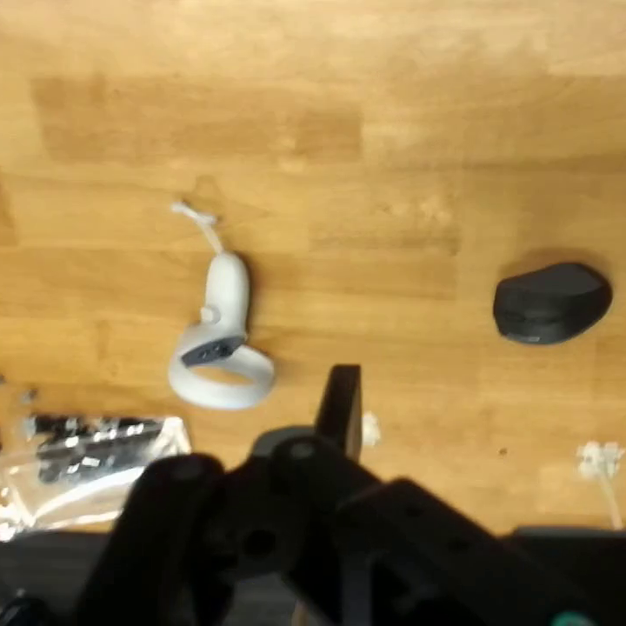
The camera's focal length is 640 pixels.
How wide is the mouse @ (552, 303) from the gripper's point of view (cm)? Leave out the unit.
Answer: 6.7
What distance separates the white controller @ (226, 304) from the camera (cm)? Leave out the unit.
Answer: 58.0
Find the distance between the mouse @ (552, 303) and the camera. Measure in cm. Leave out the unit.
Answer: 54.6
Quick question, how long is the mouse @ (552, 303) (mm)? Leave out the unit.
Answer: 106
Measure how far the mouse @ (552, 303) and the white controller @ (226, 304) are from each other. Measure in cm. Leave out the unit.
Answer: 29.1
